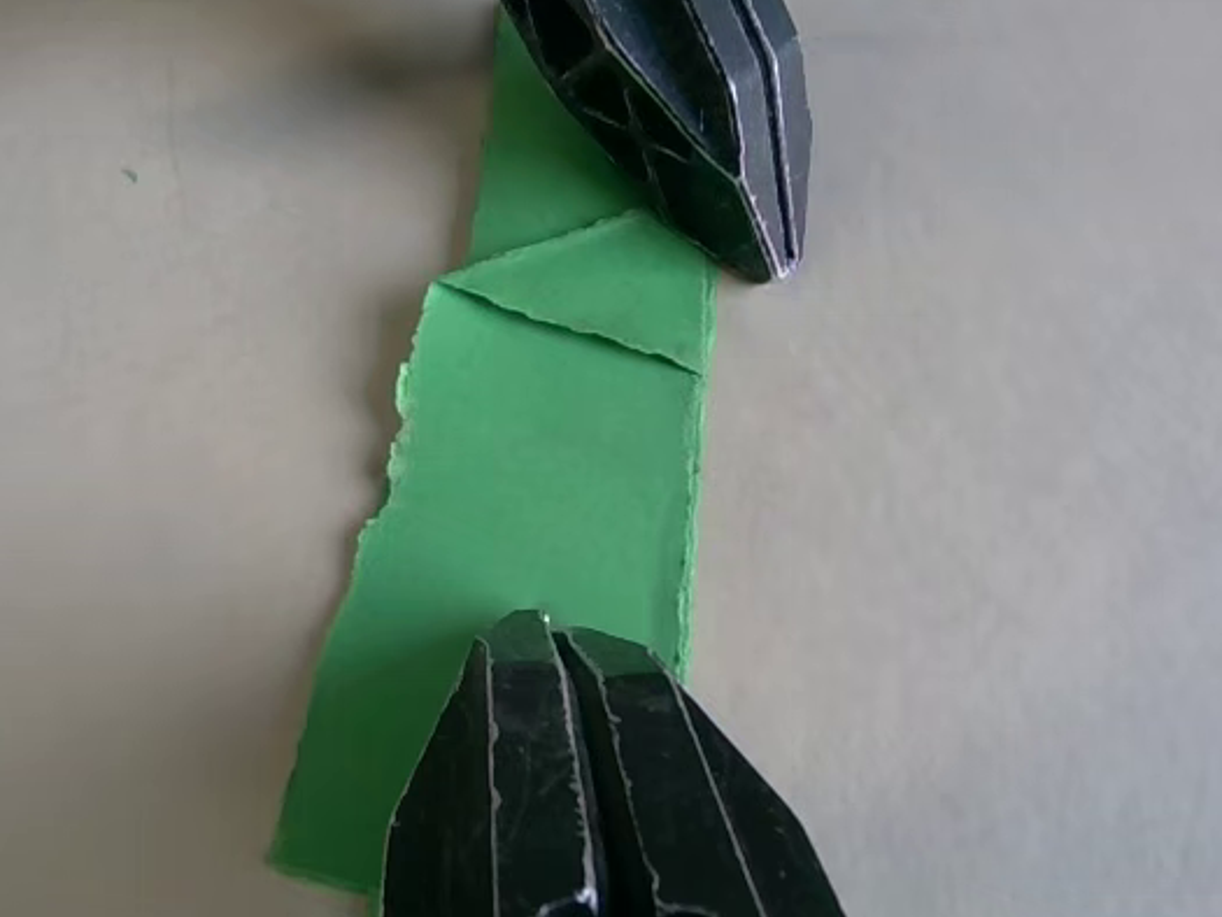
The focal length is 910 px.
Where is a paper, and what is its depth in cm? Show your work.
Pixel: (552, 380)
Edges: (395, 448), (693, 532)
Apparent size = √((693 - 395)² + (532 - 448)²) = 310 px
Physical size ≈ 3.8 cm
Distance = focal length × physical size / apparent size = 910 × 3.8 / 310 = 11.2 cm
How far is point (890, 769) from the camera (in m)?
0.10
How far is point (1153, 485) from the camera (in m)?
0.12
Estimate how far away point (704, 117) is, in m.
0.12
